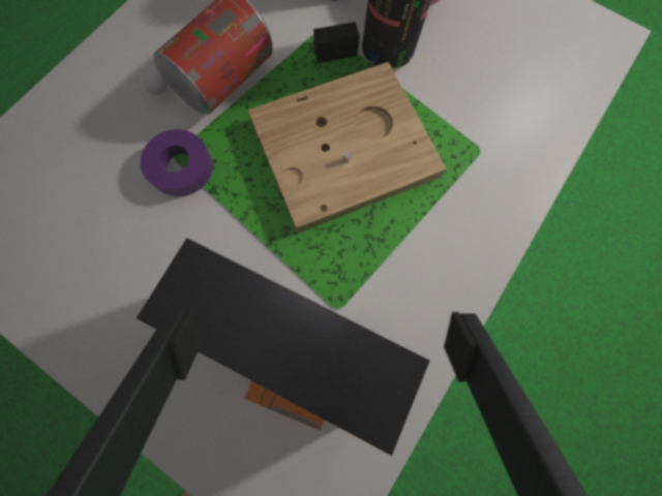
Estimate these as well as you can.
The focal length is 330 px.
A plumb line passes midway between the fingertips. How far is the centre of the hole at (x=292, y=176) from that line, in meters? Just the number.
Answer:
0.160
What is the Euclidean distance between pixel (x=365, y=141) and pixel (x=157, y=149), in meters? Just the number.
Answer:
0.225
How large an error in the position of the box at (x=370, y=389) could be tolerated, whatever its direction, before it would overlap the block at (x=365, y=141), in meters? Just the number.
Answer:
0.064
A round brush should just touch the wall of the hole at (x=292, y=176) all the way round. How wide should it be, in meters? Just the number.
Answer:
0.022
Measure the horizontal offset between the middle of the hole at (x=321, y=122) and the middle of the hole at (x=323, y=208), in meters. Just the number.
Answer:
0.101
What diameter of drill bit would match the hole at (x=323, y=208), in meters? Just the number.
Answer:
0.008
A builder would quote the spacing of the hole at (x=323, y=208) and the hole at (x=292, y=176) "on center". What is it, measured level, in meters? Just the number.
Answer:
0.048
